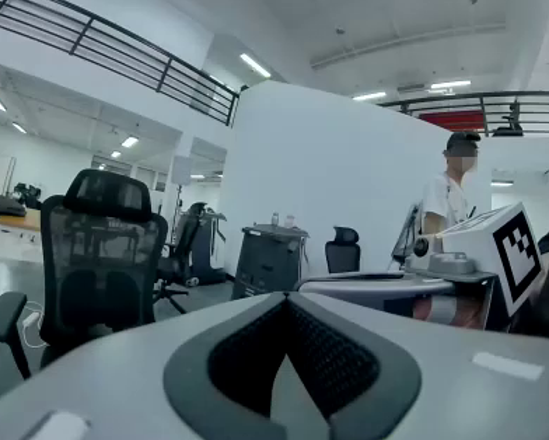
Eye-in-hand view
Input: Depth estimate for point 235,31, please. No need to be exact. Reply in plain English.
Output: Looking through the camera, point 235,31 is about 3.5 metres away.
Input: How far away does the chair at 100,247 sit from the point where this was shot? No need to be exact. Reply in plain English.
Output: The chair at 100,247 lies at roughly 0.7 metres from the camera.
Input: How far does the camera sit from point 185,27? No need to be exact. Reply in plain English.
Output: Point 185,27 has a depth from the camera of 3.0 metres.
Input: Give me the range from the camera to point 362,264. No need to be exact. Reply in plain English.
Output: Seen from the camera, point 362,264 lies at a depth of 2.2 metres.
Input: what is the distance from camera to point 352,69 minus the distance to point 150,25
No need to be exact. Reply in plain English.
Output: How much farther point 352,69 is than point 150,25 from the camera: 2.8 metres.
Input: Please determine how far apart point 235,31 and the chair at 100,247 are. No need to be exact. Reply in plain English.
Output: Measured point to point, point 235,31 and the chair at 100,247 are 5.1 metres apart.
